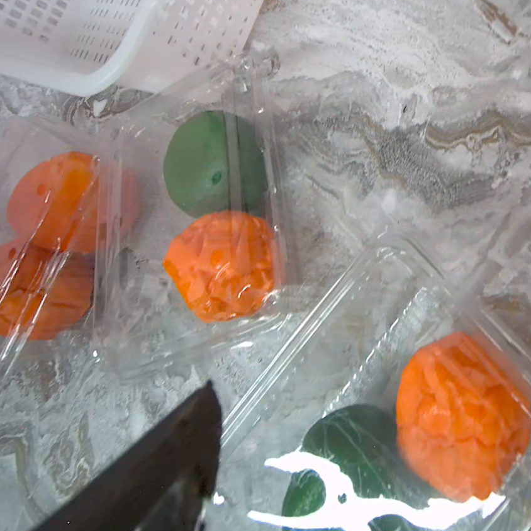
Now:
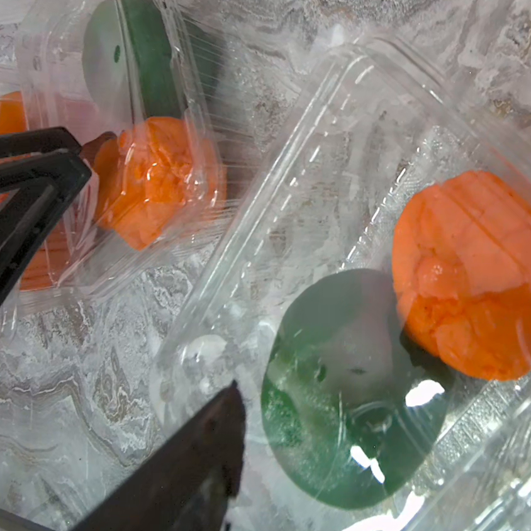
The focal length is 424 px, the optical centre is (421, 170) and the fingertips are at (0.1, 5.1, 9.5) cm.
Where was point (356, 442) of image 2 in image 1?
out of view
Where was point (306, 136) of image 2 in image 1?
[352, 280]
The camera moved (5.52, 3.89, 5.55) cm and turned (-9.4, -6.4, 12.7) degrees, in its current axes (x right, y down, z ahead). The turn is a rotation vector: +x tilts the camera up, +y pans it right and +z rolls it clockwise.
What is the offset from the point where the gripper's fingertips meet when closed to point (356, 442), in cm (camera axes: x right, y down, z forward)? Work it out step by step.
Same point in image 1: out of view, so can't triangulate
Depth ≈ 13.5 cm
Right of the camera ≈ -2.1 cm
Down from the camera ≈ 8.1 cm
Offset = (right, down, depth) - fingertips = (-2.1, 8.1, 13.5) - (0.1, 5.1, 9.5) = (-2.2, 3.0, 4.0) cm
If I closed now, would that point be between the fingertips? no
